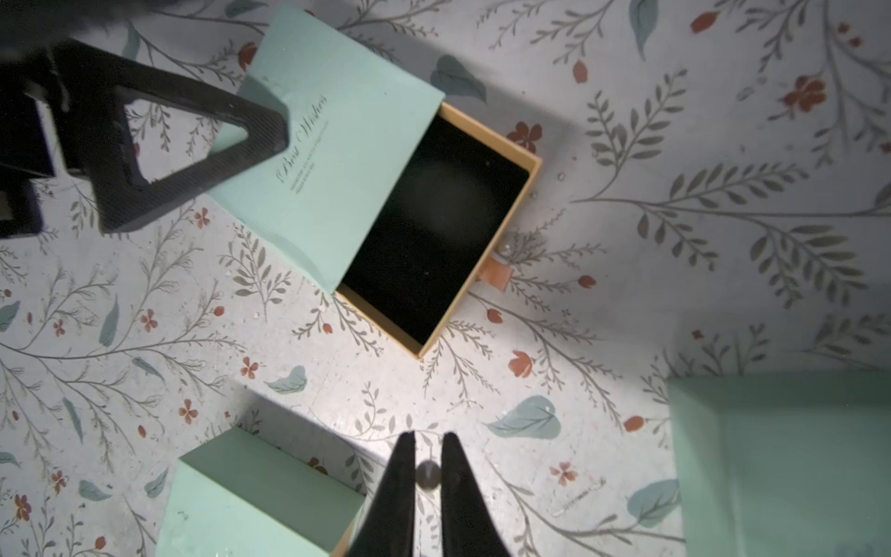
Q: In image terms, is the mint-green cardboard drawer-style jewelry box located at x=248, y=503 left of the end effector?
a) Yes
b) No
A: a)
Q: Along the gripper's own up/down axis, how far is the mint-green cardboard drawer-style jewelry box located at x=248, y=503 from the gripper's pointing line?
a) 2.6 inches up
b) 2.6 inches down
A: b)
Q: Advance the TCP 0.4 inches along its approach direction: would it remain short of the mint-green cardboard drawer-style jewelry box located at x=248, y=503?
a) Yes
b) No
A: a)
